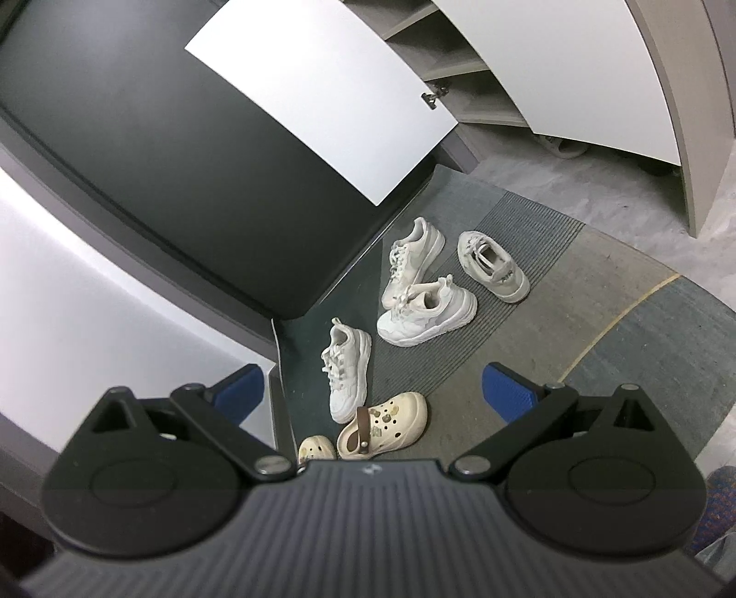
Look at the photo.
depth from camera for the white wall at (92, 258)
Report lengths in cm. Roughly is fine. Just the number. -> 82
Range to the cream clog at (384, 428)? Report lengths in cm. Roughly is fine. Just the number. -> 67
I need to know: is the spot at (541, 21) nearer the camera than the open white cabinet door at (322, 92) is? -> yes
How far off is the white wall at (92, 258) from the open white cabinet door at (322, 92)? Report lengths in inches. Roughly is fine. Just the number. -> 34
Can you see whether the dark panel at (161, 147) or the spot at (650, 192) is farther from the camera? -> dark panel at (161, 147)
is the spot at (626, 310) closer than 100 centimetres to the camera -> yes
